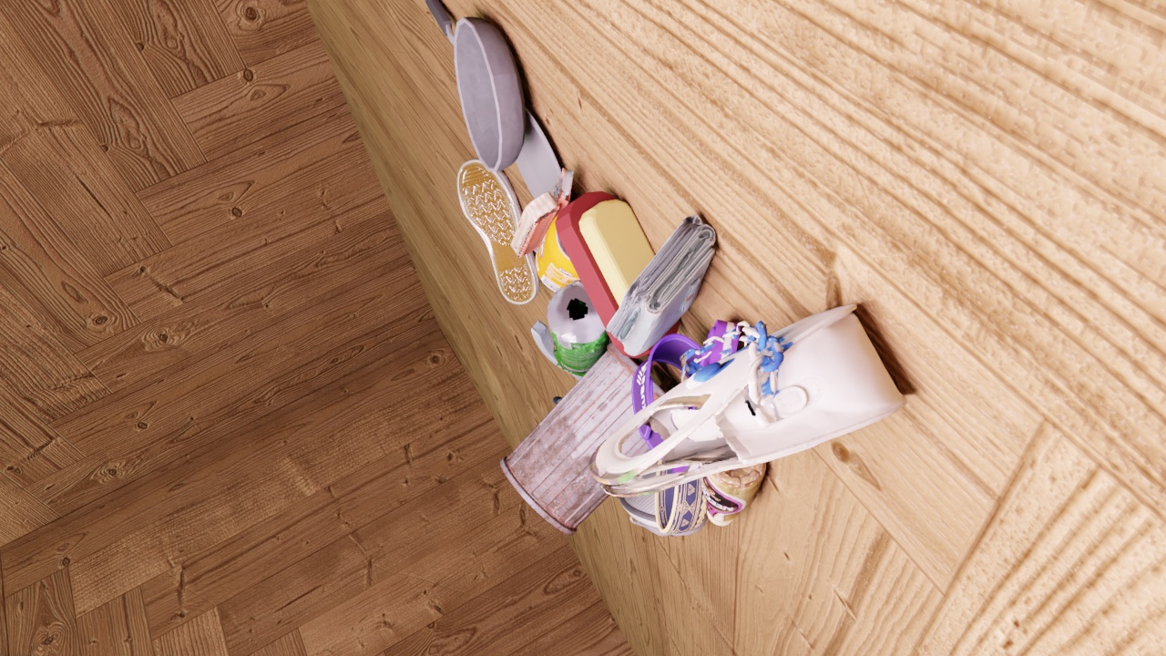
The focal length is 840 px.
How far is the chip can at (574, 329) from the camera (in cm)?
101.4
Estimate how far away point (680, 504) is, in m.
0.974
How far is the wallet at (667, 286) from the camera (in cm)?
73.5
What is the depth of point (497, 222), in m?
1.265
